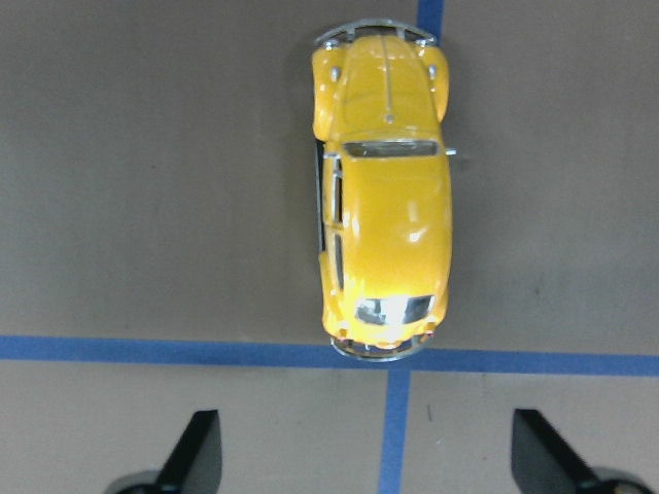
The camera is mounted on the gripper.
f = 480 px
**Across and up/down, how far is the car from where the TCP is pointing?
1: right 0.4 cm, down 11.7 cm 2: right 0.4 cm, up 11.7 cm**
2

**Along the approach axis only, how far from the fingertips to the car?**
0.8 cm

